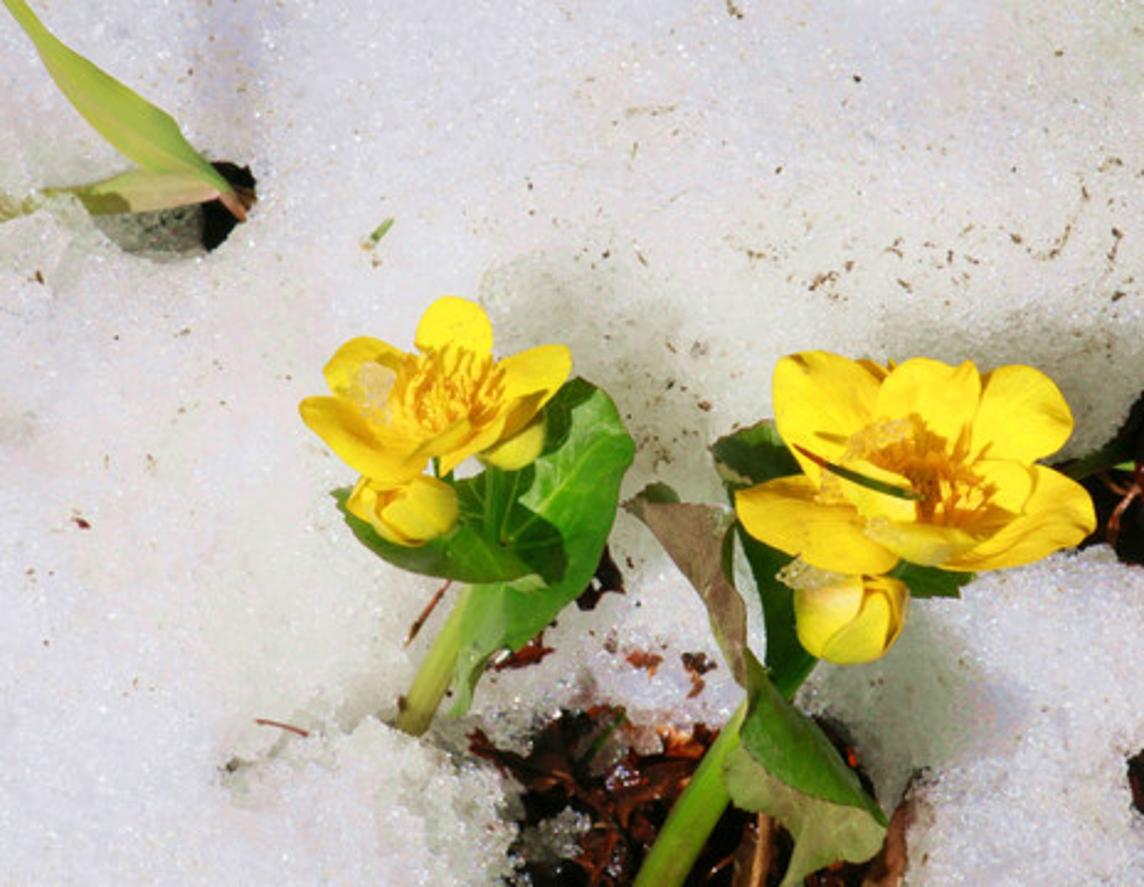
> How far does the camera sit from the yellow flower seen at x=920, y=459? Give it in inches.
Approximately 6.8 inches
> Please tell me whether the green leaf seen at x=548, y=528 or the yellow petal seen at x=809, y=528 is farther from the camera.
The green leaf
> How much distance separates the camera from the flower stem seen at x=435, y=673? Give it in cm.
Approximately 21.2 centimetres
